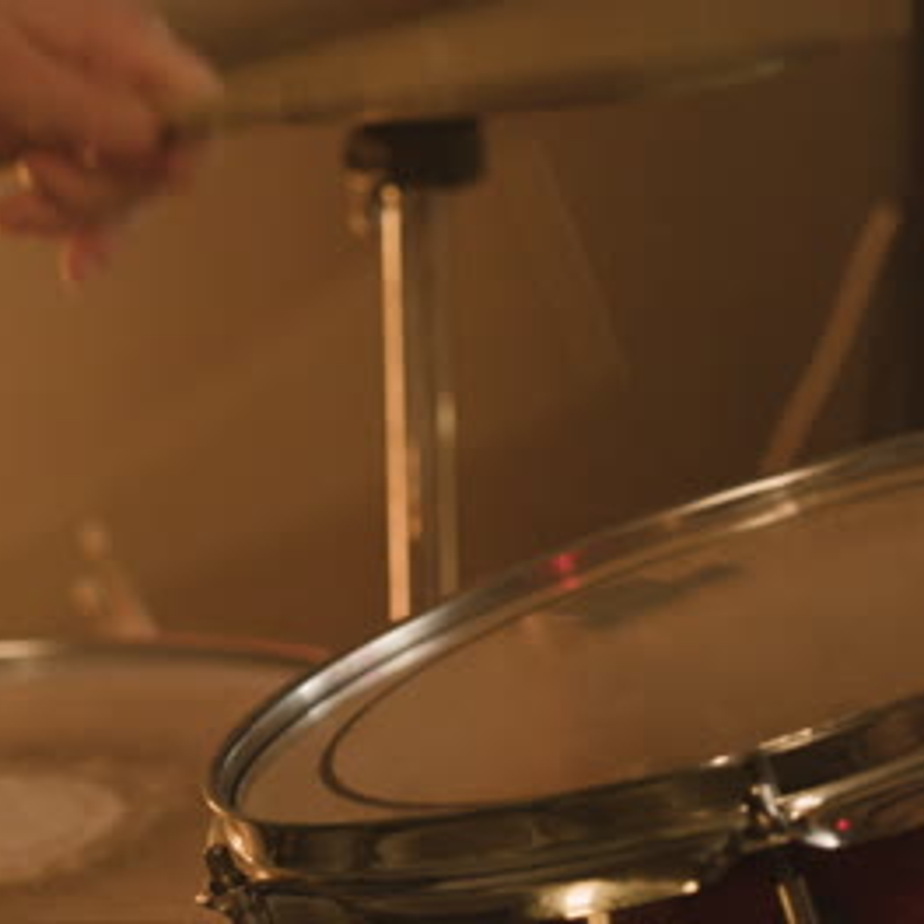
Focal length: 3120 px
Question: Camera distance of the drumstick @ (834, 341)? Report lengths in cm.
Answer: That's 149cm.

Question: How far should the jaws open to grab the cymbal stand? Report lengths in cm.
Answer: Best guess: 3cm.

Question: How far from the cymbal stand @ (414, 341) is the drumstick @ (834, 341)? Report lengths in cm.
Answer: Approximately 28cm.

